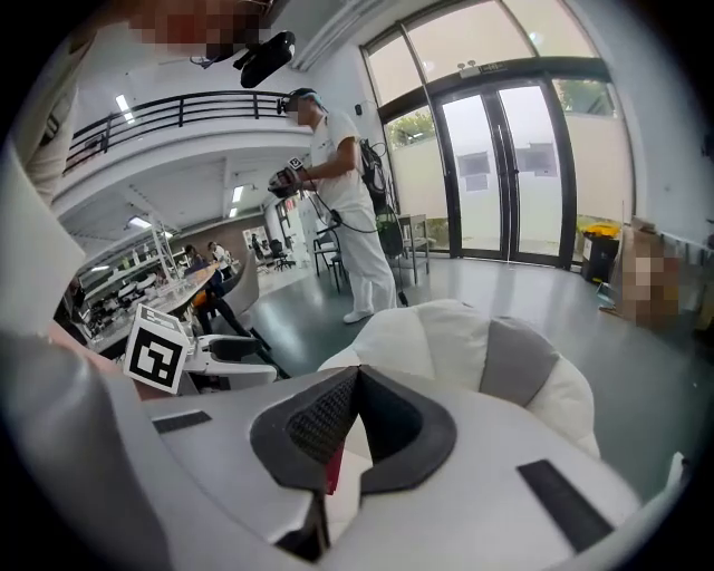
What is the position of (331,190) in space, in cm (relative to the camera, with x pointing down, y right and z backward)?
(-54.3, -15.6, -87.6)

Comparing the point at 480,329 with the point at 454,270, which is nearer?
the point at 480,329

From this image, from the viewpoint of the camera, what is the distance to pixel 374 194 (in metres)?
1.00

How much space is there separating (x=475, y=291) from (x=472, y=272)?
534 mm

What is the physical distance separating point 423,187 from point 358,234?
222.6 cm

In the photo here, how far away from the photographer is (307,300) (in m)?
2.11

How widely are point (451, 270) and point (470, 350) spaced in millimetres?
1904

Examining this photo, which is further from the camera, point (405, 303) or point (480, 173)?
point (480, 173)

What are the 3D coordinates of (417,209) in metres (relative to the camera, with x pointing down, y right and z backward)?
(-1.321, 1.010, -2.675)

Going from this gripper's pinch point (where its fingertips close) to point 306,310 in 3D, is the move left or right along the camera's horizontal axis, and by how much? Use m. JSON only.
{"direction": "left", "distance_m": 0.595}

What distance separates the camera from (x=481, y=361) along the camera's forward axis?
450 mm

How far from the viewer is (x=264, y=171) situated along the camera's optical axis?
3.44 m

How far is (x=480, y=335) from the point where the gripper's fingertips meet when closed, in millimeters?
561

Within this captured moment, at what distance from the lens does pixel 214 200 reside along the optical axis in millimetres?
3808

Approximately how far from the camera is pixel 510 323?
437 mm

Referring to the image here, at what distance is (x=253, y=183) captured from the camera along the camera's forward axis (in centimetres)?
385.2

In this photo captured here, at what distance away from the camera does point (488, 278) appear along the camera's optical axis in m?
1.68

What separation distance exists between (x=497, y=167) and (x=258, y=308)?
3783 millimetres

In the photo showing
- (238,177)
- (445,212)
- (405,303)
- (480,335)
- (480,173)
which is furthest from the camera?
(238,177)

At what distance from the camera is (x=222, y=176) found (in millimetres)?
2811

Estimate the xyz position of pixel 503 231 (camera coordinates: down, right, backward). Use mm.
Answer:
(-751, 2001, -1853)

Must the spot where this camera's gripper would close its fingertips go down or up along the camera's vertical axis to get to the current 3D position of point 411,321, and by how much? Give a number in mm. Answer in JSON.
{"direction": "down", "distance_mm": 66}

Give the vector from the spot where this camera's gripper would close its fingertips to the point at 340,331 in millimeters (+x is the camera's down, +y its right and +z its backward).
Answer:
(336, -148, -1269)

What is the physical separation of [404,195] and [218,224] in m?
5.62

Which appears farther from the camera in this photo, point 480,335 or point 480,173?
point 480,173

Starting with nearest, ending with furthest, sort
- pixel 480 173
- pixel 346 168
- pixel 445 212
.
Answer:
pixel 346 168 < pixel 480 173 < pixel 445 212

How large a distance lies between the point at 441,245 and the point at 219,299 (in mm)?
2952
